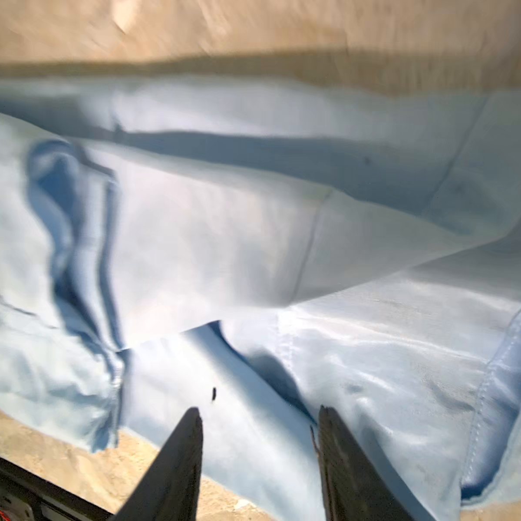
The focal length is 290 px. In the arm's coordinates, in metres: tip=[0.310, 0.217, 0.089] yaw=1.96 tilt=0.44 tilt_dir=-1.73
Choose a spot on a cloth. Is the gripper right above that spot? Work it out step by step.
Cloth: at (150, 219)
Going straight down, the gripper lands at: (300, 331)
Error right in the image: about -0.072 m
Error up in the image: about 0.053 m
Image right, in the arm's axes = (cos(yaw), sin(yaw)) = (cos(1.96), sin(1.96)) = (-0.379, 0.925)
Image up, in the arm's axes = (-sin(yaw), cos(yaw)) = (-0.925, -0.379)
Move = error right * image right + error up * image up = -0.072 * (-0.379, 0.925) + 0.053 * (-0.925, -0.379) = (-0.022, -0.087) m
Goal = tip + move = (0.310, 0.217) + (-0.022, -0.087) = (0.288, 0.130) m
Length of the move = sqrt((-0.022)^2 + (-0.087)^2) = 0.090 m
Lined up (within 0.02 m)? 0.090 >= 0.02, so no
